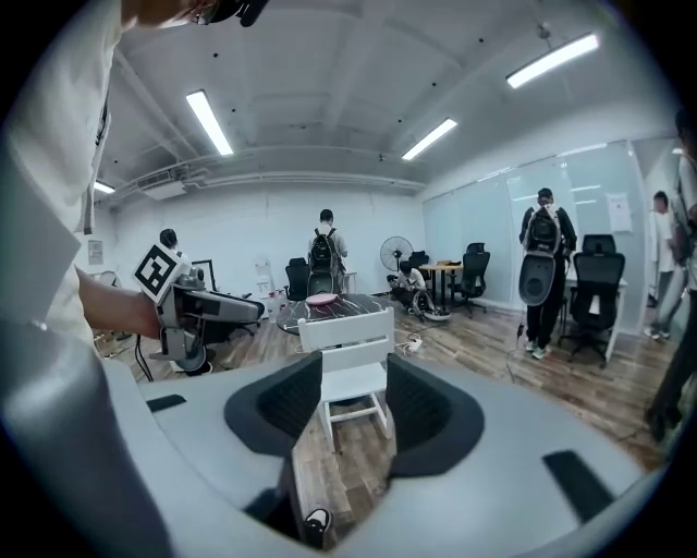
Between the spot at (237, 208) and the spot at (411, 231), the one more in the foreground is the spot at (237, 208).
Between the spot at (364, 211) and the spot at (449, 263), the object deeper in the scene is the spot at (364, 211).
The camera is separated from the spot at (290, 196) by 3.18 m.
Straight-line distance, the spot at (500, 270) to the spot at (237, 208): 5.12 m.
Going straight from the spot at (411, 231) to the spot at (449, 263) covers 1.34 m.
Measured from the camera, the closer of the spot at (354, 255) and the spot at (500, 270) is the spot at (500, 270).
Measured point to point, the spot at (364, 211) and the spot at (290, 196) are 1.68 m apart.
